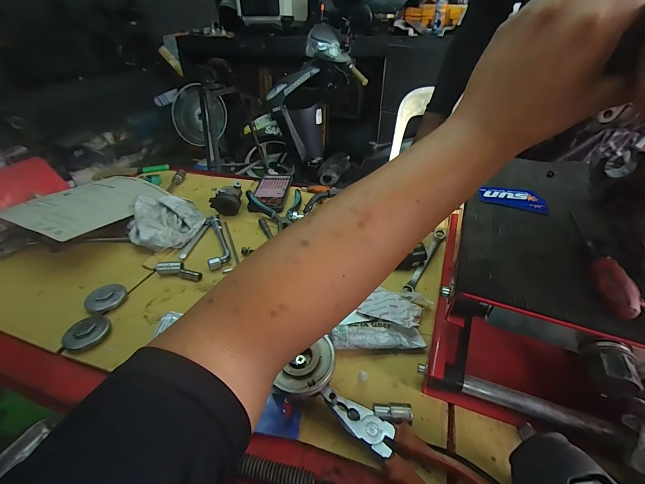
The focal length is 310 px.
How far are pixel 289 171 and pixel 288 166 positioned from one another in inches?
1.49

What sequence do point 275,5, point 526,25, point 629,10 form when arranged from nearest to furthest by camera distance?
point 629,10, point 526,25, point 275,5

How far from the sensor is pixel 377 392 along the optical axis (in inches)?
13.93

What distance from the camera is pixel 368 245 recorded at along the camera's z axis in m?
0.219

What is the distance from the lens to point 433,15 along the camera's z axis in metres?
1.874

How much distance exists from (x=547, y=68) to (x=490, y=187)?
0.224 meters

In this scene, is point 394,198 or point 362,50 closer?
point 394,198

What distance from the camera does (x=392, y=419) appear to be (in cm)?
31.2

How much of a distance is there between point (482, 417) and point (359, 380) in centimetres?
13.4

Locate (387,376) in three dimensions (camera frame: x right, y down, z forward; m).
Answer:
(0.078, 0.160, 0.368)

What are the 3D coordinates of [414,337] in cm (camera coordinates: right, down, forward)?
(11.9, 12.4, 40.3)

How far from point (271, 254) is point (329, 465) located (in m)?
0.229

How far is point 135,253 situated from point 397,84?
6.756ft

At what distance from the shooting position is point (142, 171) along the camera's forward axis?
0.884 metres

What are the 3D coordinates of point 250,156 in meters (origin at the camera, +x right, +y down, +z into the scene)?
(-0.519, -0.620, 2.236)

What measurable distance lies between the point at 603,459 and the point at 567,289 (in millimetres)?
175

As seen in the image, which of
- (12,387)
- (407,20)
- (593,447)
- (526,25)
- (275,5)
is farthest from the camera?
(275,5)

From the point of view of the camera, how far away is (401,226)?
0.737ft

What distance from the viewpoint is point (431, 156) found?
23.1 centimetres

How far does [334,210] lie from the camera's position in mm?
231

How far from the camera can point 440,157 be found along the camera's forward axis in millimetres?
230

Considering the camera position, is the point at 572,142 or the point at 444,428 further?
the point at 572,142
